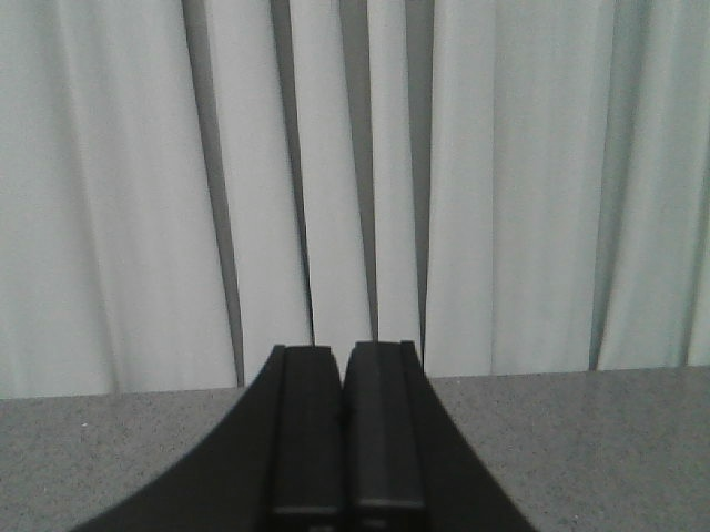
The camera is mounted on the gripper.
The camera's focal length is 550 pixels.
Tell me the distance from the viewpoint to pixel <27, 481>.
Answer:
57.6 cm
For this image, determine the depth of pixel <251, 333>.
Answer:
71.0 cm
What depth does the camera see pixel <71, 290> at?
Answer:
70.0 cm
